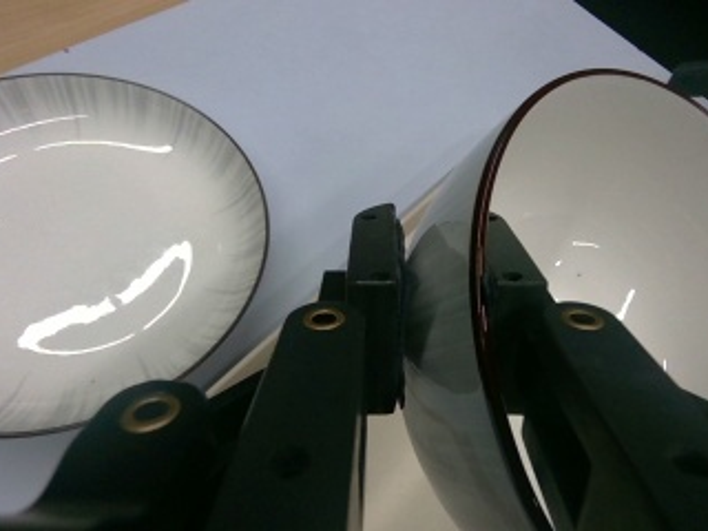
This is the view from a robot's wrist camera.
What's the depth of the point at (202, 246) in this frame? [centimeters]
25.8 cm.
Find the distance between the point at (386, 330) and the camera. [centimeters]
8.0 cm.
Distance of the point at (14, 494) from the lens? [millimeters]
204 mm.
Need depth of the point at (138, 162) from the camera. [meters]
0.271 m.
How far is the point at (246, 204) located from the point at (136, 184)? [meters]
0.063 m.
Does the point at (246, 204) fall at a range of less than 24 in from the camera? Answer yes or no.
Yes.
